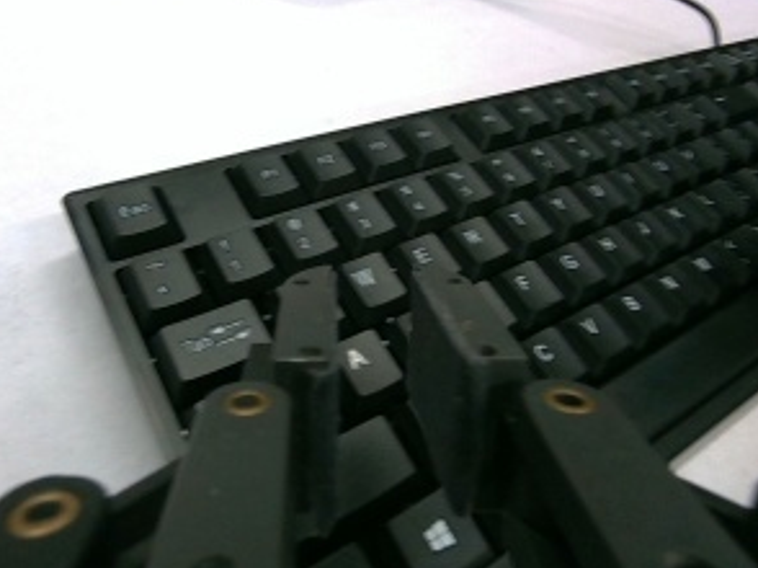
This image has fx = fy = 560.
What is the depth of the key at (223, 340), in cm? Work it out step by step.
Actual size: about 2.4 cm
Edges: (161, 375), (259, 322)
Size in the image = sqrt((259 - 161)^2 + (375 - 322)^2) = 111 px
Depth = focal length * actual size / size in the image = 560 * 2.4 / 111 = 12.1 cm
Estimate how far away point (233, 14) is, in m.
0.24
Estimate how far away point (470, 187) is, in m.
0.17
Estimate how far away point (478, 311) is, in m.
0.09
